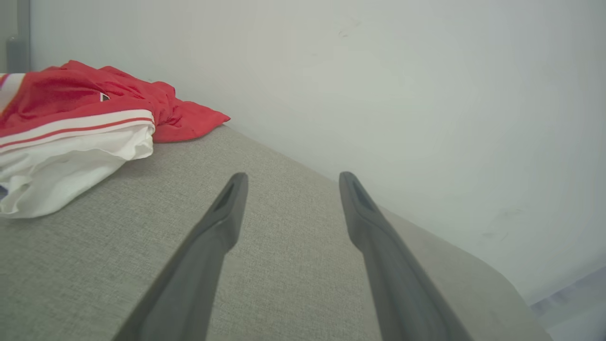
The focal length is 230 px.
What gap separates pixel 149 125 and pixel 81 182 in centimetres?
8.7

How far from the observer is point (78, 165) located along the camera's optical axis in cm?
20.8

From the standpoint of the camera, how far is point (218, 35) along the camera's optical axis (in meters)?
0.531

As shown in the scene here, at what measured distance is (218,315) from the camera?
19.3 cm

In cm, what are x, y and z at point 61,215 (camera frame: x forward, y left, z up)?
(19.1, 20.8, -4.5)

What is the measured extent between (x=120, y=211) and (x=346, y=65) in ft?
1.669

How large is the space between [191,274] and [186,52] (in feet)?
2.057

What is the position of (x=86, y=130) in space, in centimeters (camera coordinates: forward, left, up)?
(22.2, 21.3, 3.3)

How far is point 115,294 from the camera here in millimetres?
170

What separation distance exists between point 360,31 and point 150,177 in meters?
0.497

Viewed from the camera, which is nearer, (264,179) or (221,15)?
(264,179)

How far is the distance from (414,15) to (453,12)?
0.082 m

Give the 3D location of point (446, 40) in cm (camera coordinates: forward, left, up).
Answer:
(50.1, -32.2, 27.4)

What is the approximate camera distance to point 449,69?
528 millimetres

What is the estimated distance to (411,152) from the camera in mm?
631

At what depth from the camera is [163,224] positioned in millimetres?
228

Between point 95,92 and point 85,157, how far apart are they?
9.0cm

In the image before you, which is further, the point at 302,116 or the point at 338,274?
the point at 302,116

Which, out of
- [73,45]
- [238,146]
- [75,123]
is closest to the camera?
[75,123]

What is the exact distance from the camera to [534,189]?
2.147ft

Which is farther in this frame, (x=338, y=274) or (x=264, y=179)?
(x=264, y=179)

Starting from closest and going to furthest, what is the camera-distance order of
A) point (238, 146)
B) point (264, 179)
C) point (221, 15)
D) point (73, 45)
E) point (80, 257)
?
point (80, 257) → point (264, 179) → point (238, 146) → point (221, 15) → point (73, 45)

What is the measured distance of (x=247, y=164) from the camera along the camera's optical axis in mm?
380
